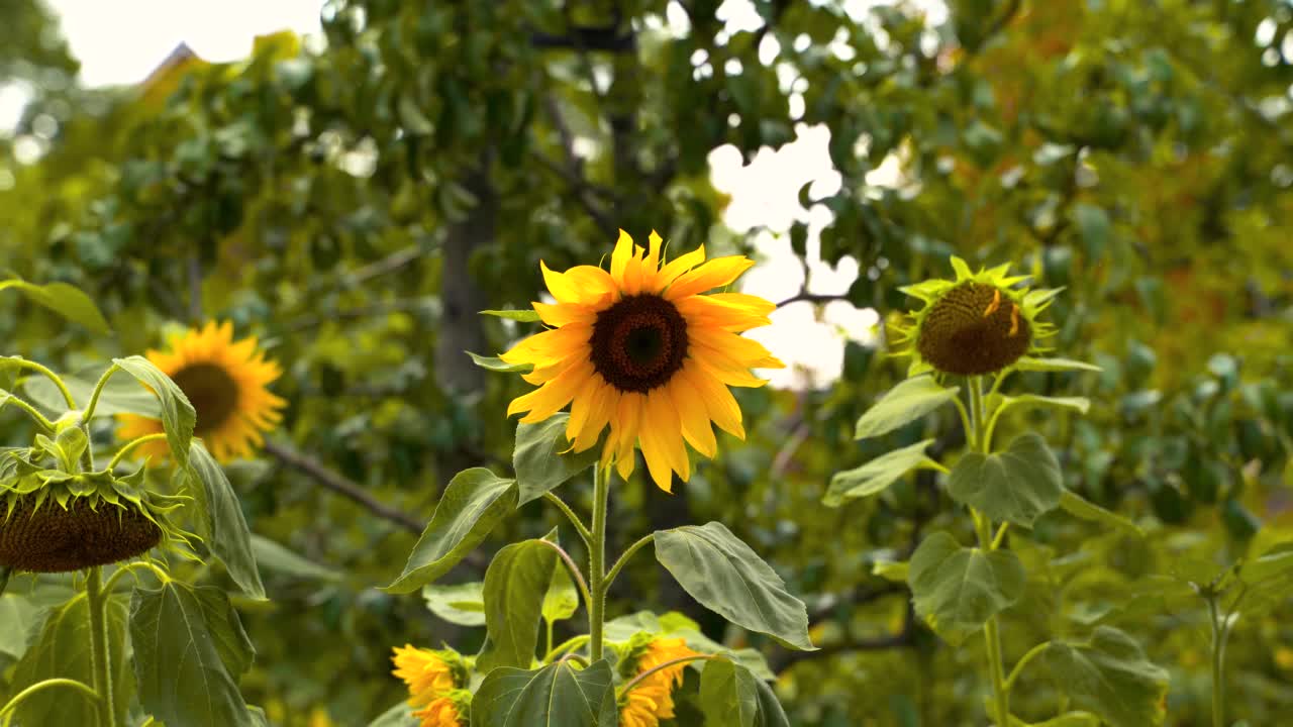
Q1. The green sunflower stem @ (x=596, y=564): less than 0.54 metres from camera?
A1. Nope

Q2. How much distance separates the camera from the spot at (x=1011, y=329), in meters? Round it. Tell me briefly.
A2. The spot at (x=1011, y=329) sits 1.4 metres from the camera.

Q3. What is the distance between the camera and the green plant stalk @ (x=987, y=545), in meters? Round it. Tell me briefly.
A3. The green plant stalk @ (x=987, y=545) is at a depth of 1.5 metres.

